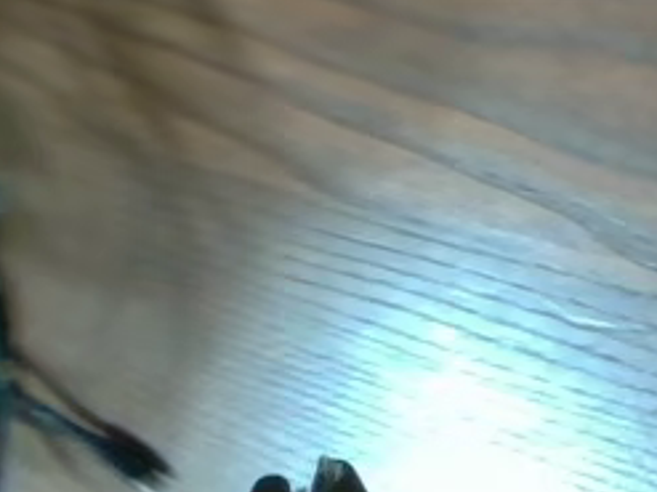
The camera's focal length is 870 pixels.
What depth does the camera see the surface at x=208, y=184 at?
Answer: 0.266 m
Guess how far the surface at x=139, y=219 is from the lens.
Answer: 0.282 m
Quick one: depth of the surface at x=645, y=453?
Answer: 0.224 m
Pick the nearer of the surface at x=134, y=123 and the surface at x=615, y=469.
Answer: the surface at x=615, y=469
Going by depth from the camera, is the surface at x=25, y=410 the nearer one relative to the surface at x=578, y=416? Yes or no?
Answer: no
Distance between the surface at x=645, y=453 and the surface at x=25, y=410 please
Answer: 0.222 m
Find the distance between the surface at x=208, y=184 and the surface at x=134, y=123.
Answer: 0.033 m
